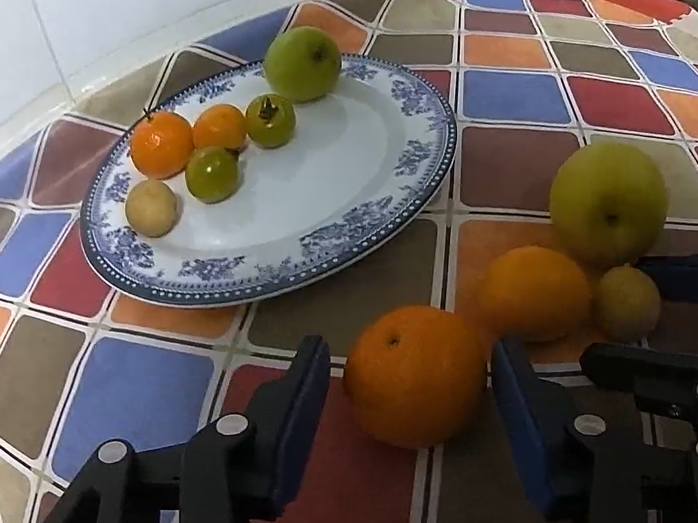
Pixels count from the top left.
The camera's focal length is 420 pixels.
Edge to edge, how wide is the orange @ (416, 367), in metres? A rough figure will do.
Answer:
0.04 metres
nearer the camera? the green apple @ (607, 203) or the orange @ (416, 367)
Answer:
The orange, by the look of it.
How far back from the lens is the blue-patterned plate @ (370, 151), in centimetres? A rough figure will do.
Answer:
I'd say 22 centimetres.
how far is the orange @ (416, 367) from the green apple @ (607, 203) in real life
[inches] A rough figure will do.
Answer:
It comes to 3 inches.
